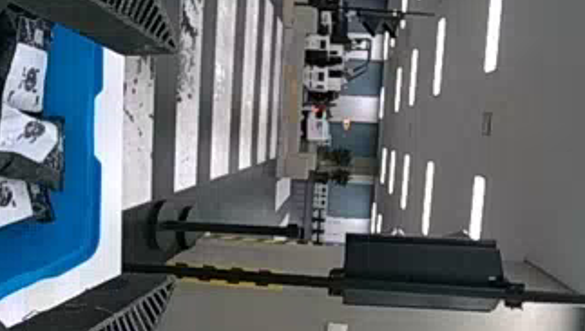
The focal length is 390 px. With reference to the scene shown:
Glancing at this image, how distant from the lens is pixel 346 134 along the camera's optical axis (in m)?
13.882

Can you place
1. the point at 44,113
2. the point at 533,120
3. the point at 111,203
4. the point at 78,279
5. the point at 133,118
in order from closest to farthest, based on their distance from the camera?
the point at 44,113
the point at 78,279
the point at 111,203
the point at 133,118
the point at 533,120

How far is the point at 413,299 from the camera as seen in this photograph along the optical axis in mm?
1783

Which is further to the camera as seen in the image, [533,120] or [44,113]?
[533,120]

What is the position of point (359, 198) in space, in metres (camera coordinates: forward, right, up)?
(13.806, 2.397, -1.156)

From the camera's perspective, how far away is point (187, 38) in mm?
2767

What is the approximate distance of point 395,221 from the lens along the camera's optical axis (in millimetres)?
9116

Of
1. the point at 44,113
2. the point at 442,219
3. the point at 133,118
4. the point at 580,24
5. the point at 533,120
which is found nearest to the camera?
the point at 44,113

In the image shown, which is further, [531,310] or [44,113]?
[531,310]

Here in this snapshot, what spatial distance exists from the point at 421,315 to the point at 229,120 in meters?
2.478

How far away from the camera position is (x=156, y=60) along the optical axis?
2.352 metres

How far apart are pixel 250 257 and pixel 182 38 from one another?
1.589 m

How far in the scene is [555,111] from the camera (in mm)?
2823

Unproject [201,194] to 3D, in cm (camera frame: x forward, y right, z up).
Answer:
(331.9, -74.5, -24.1)

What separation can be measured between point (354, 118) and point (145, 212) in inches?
469.21

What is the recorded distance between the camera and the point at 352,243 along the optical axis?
5.927ft

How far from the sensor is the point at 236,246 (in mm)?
3063

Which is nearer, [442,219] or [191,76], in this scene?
[191,76]

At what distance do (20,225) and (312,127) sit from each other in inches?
364.46

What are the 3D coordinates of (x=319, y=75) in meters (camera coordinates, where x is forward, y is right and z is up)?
(9.707, 0.690, 2.252)

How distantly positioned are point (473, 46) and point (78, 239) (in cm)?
535.7

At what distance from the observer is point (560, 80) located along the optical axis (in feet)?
9.130

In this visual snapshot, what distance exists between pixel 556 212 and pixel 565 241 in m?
0.237
